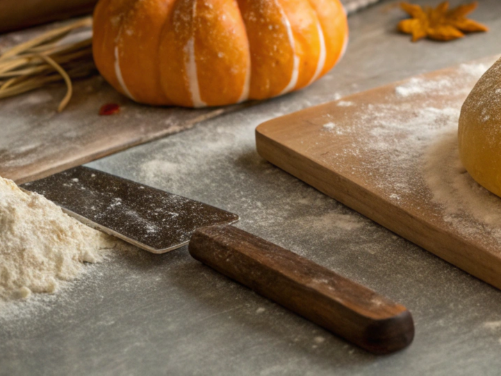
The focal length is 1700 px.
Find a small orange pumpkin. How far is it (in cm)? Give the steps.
Pixel: (217, 25)
Opposite edges: (93, 36), (345, 14)
Span in pixels = sqrt((345 - 93)^2 + (36 - 14)^2) = 253 px
True span ≈ 15.4 cm
Depth = focal length * true span / span in pixels = 1700 * 15.4 / 253 = 103.5 cm
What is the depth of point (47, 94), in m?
1.073
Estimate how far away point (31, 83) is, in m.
1.076
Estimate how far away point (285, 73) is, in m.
1.038
